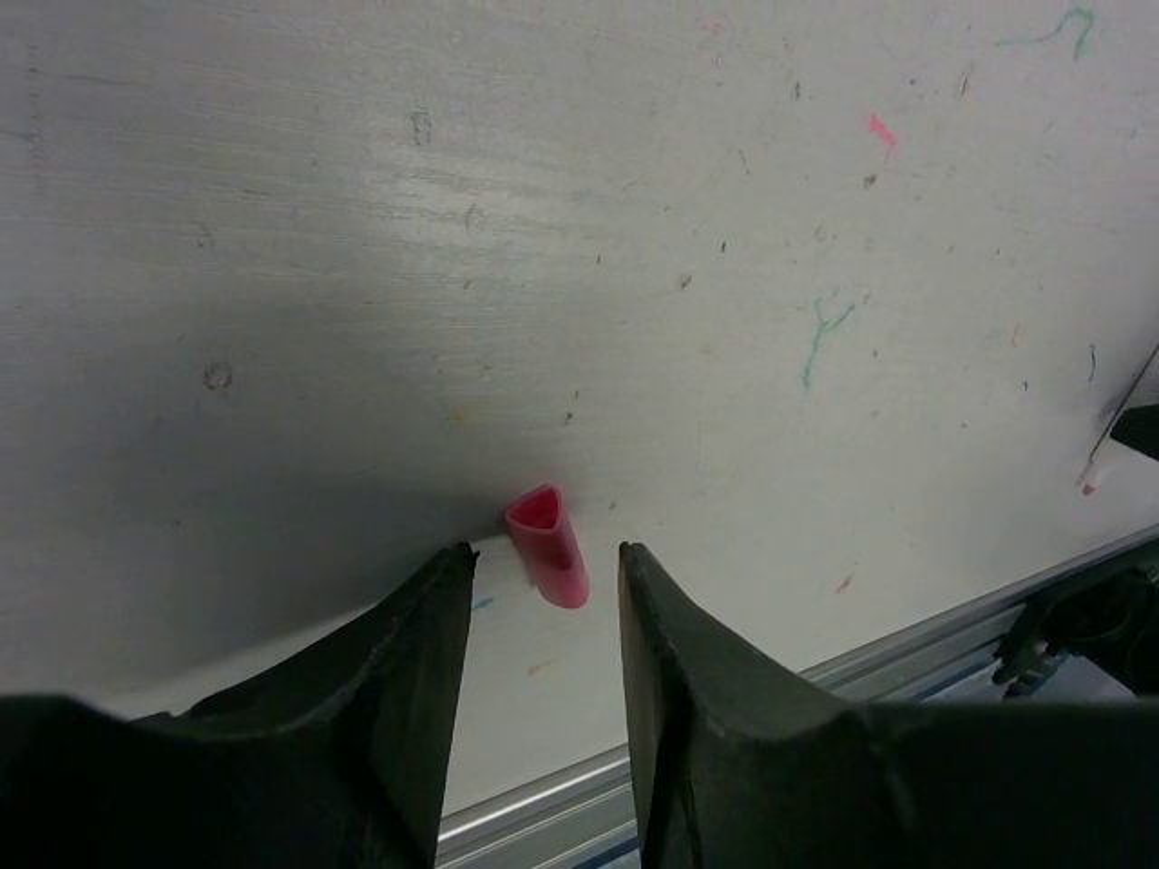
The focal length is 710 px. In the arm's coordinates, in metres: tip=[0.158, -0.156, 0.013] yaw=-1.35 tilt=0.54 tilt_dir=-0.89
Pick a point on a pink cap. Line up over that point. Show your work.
Pink cap: at (540, 533)
Spot straight below the gripper: (548, 551)
Offset right in the picture ≈ -0.001 m
Offset up in the picture ≈ 0.005 m
Picture right, in the arm's axes = (cos(yaw), sin(yaw)) = (cos(-1.35), sin(-1.35)) = (0.219, -0.976)
Picture up, in the arm's axes = (-sin(yaw), cos(yaw)) = (0.976, 0.219)
Move = offset right × picture right + offset up × picture up = -0.001 × (0.219, -0.976) + 0.005 × (0.976, 0.219) = (0.005, 0.002) m
New position = tip + move = (0.158, -0.156) + (0.005, 0.002) = (0.163, -0.154) m
Distance to move = √(0.005² + 0.002²) = 0.005 m
Lined up before the move (within 0.02 m)? 0.005 < 0.02, so yes
